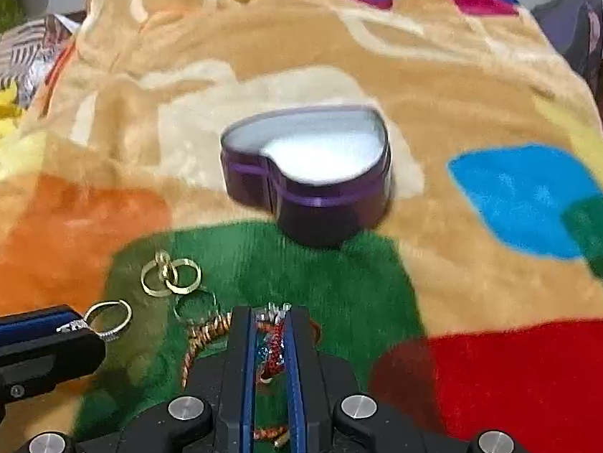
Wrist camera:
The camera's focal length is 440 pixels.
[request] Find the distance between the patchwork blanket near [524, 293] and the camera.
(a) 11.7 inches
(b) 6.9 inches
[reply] b
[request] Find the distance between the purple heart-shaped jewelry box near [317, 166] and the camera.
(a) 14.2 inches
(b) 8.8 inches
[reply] b
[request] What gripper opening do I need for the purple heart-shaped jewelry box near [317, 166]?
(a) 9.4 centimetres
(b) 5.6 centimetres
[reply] a
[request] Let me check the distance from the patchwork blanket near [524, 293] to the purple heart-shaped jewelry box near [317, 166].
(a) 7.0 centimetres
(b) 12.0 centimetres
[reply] b
